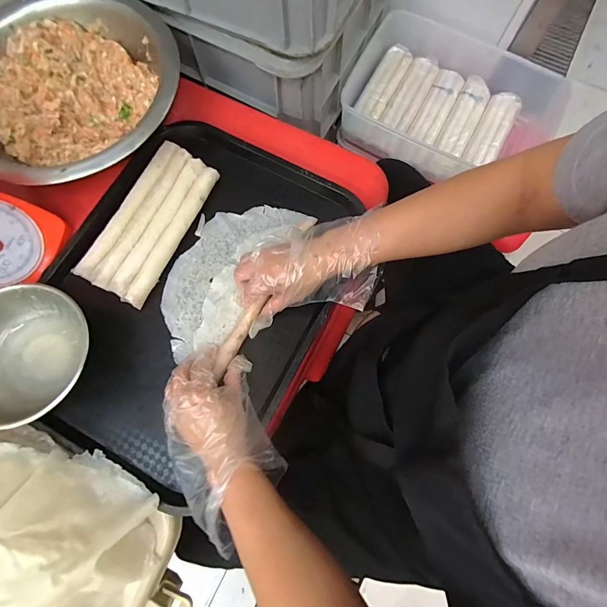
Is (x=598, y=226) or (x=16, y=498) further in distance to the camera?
(x=16, y=498)

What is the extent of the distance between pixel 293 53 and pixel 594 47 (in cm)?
152.3

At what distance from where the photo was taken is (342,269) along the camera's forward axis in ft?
1.247

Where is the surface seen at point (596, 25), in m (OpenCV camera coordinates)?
(1.101, -1.042, 1.323)

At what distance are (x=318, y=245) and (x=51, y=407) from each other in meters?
0.333

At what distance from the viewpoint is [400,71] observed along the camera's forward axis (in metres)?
0.724

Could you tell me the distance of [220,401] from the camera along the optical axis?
1.215 feet

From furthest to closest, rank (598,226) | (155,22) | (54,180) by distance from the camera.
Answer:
(155,22), (54,180), (598,226)

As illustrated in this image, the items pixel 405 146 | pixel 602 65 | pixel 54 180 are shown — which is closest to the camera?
pixel 54 180

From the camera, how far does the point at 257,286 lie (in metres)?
0.394

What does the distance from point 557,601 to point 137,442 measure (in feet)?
1.356

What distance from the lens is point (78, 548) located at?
330 millimetres

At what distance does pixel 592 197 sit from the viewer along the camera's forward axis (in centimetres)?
24.5

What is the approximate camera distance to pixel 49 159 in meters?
0.483

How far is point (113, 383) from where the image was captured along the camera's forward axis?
0.442m

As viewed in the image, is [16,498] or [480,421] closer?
[480,421]

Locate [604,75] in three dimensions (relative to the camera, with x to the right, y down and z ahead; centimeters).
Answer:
(113.0, -85.5, 132.2)

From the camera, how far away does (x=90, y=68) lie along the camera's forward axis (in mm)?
506

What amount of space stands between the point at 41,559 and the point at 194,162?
1.534 feet

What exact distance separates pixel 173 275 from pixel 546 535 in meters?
0.443

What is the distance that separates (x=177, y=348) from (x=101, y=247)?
0.555 feet

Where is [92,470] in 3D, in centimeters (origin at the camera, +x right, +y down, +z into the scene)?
(-23.1, 18.3, 38.6)

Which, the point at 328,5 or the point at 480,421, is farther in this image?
the point at 328,5
